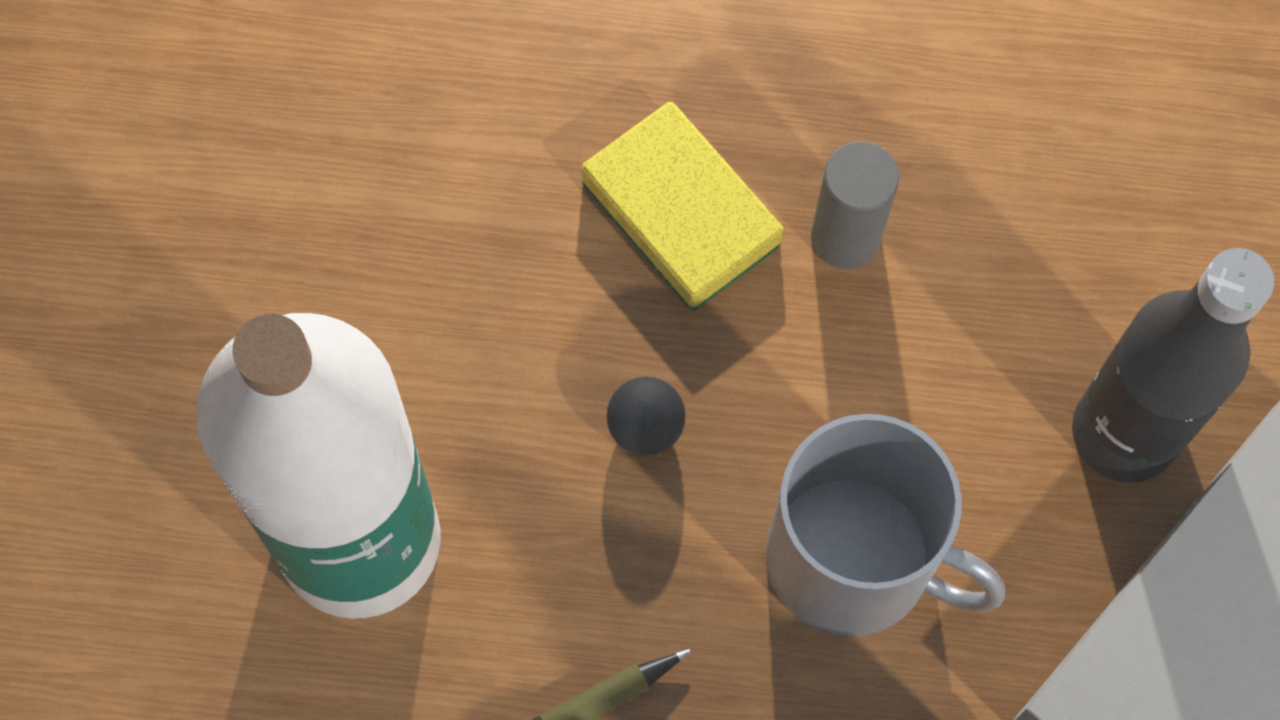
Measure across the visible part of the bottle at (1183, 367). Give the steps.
Real size: about 5.9 cm
Edge pixels: (1126, 329), (1228, 397)
Size in pixels = sqrt((1228 - 1126)^2 + (397 - 329)^2) = 123 px
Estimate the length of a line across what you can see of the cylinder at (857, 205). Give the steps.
Real size: about 3.9 cm
Edge pixels: (819, 196), (889, 214)
Size in pixels = sqrt((889 - 819)^2 + (214 - 196)^2) = 72 px
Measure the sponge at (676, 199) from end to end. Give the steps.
Real size: about 10.5 cm
Edge pixels: (622, 135), (741, 275)
Size in pixels = sqrt((741 - 622)^2 + (275 - 135)^2) = 184 px
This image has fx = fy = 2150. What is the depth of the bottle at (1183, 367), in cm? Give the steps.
Distance = focal length * real size / size in pixels = 2150 * 5.9 / 123 = 103.1 cm
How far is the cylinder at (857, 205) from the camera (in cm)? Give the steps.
Distance = focal length * real size / size in pixels = 2150 * 3.9 / 72 = 116.5 cm
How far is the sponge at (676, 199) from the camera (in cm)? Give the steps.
Distance = focal length * real size / size in pixels = 2150 * 10.5 / 184 = 122.7 cm
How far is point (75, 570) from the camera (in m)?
1.154
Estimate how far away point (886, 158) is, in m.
1.141
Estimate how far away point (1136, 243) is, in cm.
122.0
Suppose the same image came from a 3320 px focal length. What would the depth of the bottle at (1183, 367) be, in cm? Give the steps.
Distance = focal length * real size / size in pixels = 3320 * 5.9 / 123 = 159.3 cm
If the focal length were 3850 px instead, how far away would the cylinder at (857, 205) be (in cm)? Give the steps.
Distance = focal length * real size / size in pixels = 3850 * 3.9 / 72 = 208.5 cm
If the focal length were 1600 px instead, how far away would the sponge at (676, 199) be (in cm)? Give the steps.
Distance = focal length * real size / size in pixels = 1600 * 10.5 / 184 = 91.3 cm
